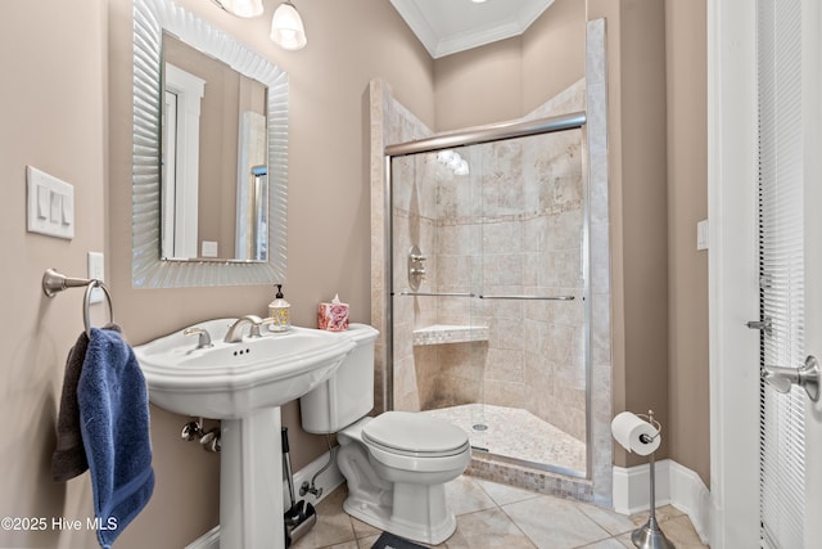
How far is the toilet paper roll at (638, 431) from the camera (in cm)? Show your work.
Edges: (611, 422), (660, 445)
Actual span: about 21.7 cm
Span in the image = sqrt((660 - 611)^2 + (445 - 422)^2) = 54 px
Focal length: about 370 px
Distance from the camera = focal length * actual span / span in the image = 370 * 21.7 / 54 = 148.7 cm
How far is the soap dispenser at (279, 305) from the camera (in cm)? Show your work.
Edges: (279, 284), (279, 331)
Actual span: about 19.4 cm
Span in the image = 331 - 284 = 47 px
Distance from the camera = focal length * actual span / span in the image = 370 * 19.4 / 47 = 152.7 cm
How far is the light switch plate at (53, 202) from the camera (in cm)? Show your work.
Edges: (27, 166), (71, 239)
Actual span: about 16.0 cm
Span in the image = sqrt((71 - 27)^2 + (239 - 166)^2) = 85 px
Distance from the camera = focal length * actual span / span in the image = 370 * 16.0 / 85 = 69.6 cm
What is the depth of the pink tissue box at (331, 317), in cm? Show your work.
Edges: (317, 317), (349, 317)
Actual span: about 15.7 cm
Span in the image = 349 - 317 = 32 px
Distance from the camera = focal length * actual span / span in the image = 370 * 15.7 / 32 = 181.5 cm
